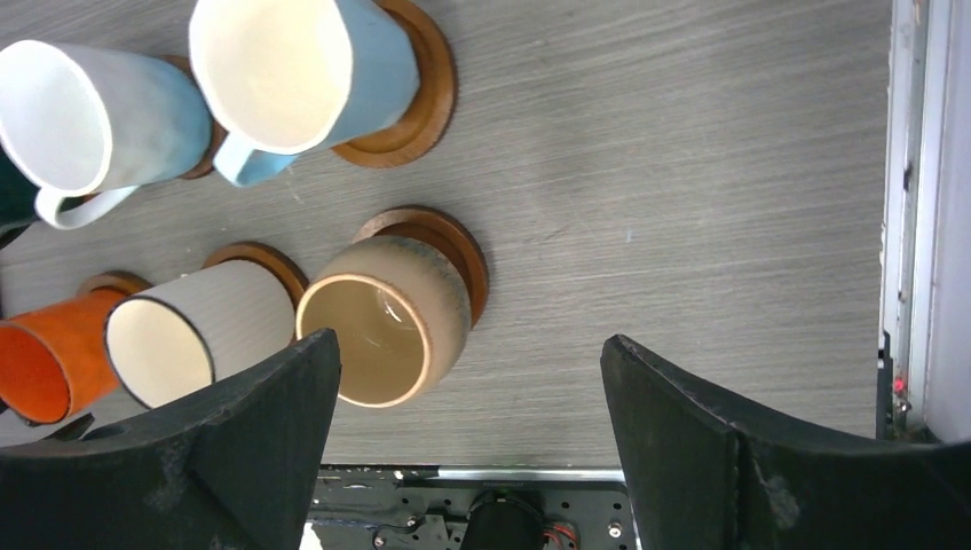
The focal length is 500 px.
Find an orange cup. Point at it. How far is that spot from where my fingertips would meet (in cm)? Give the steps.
Where the fingertips would meet: at (469, 341), depth: about 14.9 cm
Orange cup: at (55, 369), depth: about 39.3 cm
Forward = object depth - fingertip depth = 39.3 - 14.9 = 24.4 cm
Right of the fingertips: about -33.8 cm
Down from the fingertips: about 5.3 cm
Distance = sqrt(forward^2 + right^2 + down^2) = sqrt(24.4^2 + (-33.8)^2 + 5.3^2) = 42.0 cm
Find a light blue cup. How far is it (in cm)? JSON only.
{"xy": [305, 68], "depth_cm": 22.7}
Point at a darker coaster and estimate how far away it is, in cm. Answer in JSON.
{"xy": [194, 172], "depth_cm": 38.3}
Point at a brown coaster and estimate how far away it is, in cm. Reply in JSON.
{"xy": [386, 149], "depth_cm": 33.4}
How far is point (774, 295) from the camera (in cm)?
31.2
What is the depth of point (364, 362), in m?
0.311
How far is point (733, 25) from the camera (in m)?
0.273
